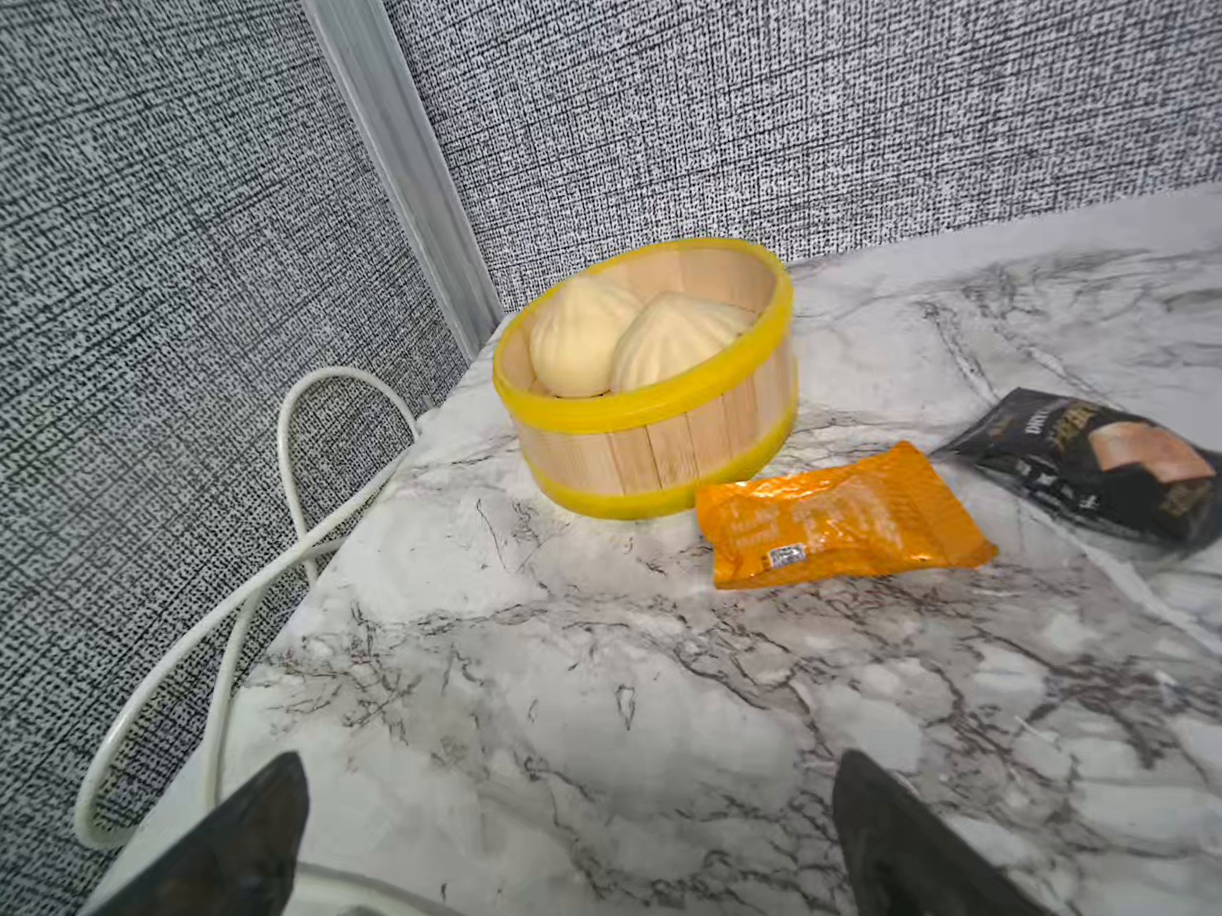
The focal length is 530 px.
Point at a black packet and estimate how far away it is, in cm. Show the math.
Pixel: (1108, 473)
Edge pixels: (1083, 529), (1129, 413)
Apparent size = sqrt((1129 - 1083)**2 + (529 - 413)**2) = 125 px
Real size ~ 4.0 cm
Distance from the camera = focal length * real size / apparent size = 530 * 4.0 / 125 = 17.0 cm
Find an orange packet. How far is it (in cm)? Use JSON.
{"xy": [838, 530], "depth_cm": 19.1}
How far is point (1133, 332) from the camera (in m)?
0.23
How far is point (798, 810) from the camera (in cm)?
8.7
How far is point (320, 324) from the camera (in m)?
0.39
